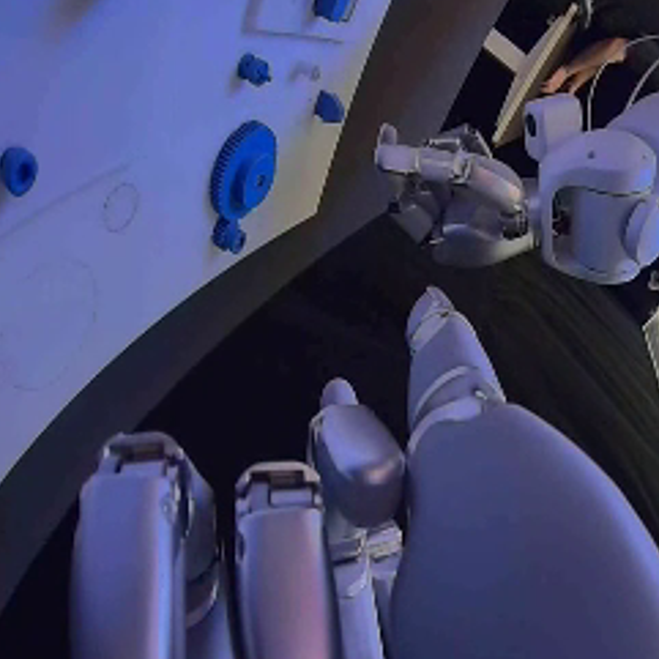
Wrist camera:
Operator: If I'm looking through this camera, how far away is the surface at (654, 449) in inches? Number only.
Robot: 53.0
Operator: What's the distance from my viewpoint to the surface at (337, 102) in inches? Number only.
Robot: 12.5
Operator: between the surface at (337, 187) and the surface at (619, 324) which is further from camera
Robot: surface at (619, 324)
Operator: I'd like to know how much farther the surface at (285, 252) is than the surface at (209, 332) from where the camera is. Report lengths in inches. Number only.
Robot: 2.9
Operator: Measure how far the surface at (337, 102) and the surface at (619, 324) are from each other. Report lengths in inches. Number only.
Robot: 100.6
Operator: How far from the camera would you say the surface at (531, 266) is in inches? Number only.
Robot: 71.7
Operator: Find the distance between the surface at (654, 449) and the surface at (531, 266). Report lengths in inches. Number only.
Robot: 41.6
